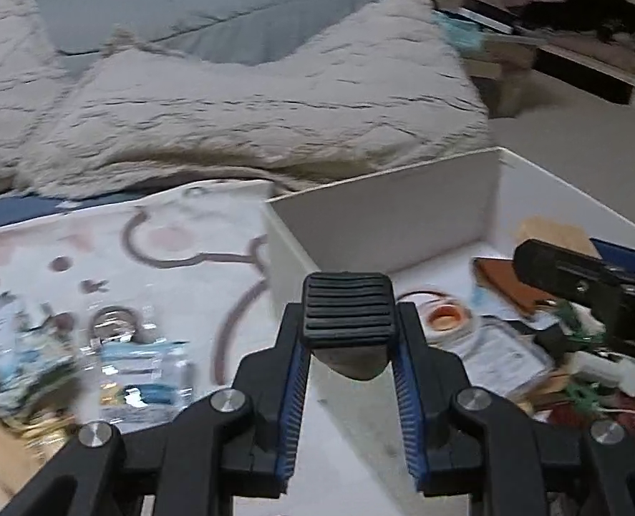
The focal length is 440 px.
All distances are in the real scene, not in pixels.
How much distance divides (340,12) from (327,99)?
45.1 centimetres

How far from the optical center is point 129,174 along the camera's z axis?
50.5cm

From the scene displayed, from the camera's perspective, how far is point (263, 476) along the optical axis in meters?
0.07

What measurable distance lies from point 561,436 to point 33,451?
0.29 m

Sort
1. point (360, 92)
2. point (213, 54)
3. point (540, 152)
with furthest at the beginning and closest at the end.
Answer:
1. point (213, 54)
2. point (540, 152)
3. point (360, 92)

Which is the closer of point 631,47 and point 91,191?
point 91,191

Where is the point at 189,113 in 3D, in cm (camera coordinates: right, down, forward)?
(-17.2, -18.7, 54.4)

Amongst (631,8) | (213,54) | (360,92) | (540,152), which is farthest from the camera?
(631,8)

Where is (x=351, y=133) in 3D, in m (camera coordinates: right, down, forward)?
(0.040, -0.150, 0.519)

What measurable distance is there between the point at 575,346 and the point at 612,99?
106.2cm

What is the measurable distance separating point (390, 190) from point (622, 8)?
1.23 metres

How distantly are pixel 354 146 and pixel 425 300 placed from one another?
0.23m

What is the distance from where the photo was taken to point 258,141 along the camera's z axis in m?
0.51

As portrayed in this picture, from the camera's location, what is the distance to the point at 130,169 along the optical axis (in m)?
0.51

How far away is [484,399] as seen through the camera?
0.08m

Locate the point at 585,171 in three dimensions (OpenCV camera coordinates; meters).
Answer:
(0.475, -0.144, 0.669)

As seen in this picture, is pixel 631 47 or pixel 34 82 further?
pixel 631 47

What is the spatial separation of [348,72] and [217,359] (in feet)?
1.49

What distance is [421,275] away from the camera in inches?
16.87

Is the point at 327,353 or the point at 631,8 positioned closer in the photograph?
the point at 327,353

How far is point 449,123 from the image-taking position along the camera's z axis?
52.0 cm

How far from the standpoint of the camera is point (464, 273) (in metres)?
0.43

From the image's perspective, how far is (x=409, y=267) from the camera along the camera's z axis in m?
0.44
